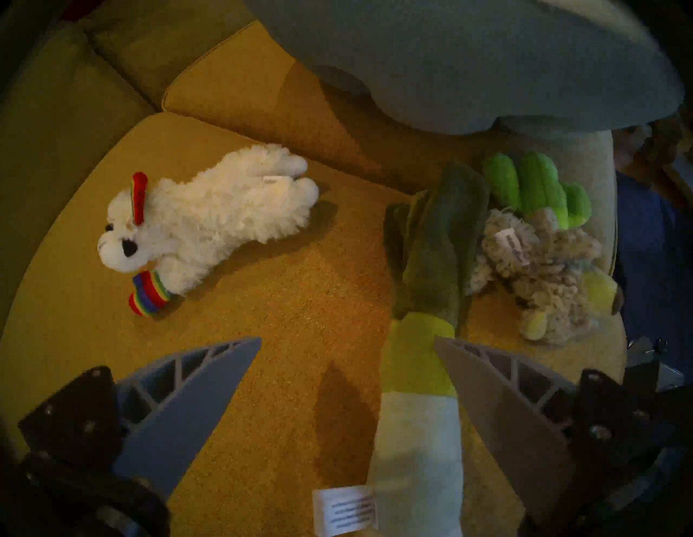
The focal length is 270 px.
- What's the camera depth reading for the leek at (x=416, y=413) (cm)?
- In camera coordinates, the leek at (x=416, y=413) has a depth of 10.9 centimetres.
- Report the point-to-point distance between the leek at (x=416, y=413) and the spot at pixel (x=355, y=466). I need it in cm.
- Taking depth into account, the leek at (x=416, y=413) and the spot at pixel (x=355, y=466) are 6.2 centimetres apart.
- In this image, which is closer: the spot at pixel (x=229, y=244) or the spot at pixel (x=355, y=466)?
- The nearer to the camera, of the spot at pixel (x=229, y=244) and the spot at pixel (x=355, y=466), is the spot at pixel (x=355, y=466).
